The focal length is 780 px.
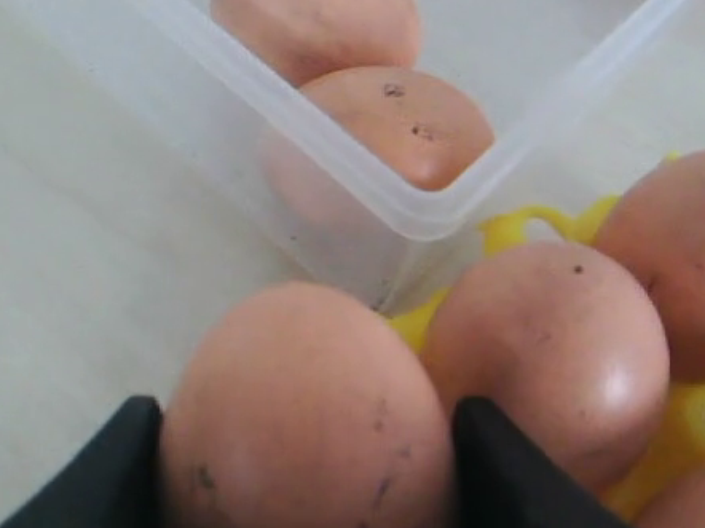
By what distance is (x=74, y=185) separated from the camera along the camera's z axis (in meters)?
0.215

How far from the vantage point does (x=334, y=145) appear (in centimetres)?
14.8

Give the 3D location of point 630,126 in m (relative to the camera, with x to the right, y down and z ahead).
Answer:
(0.088, -0.044, 0.254)

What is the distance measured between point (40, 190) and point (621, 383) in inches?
6.25

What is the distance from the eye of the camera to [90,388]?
0.608 feet

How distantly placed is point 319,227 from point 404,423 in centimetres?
8.3

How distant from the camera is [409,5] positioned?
213mm

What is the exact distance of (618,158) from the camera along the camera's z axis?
0.247 meters

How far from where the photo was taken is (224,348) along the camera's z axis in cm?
10.2

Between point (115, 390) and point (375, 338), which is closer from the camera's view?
point (375, 338)

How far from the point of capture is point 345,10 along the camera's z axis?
20.0 centimetres

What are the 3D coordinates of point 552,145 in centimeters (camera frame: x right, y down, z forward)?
(6.1, -3.6, 24.4)

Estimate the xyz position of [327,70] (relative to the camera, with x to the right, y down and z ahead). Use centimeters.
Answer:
(-0.6, -4.9, 19.7)

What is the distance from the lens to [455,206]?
151mm

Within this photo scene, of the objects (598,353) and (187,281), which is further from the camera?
(187,281)

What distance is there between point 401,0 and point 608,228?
0.087 metres

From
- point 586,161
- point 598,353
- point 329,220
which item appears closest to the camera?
point 598,353

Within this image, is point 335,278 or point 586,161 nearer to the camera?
point 335,278

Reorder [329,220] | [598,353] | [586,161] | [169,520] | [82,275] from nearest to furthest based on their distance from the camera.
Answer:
[169,520], [598,353], [329,220], [82,275], [586,161]

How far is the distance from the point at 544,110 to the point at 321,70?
0.057 metres

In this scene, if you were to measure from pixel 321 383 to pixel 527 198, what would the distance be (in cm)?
15.2

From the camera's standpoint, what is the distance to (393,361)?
0.102 meters

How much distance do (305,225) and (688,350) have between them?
0.083m
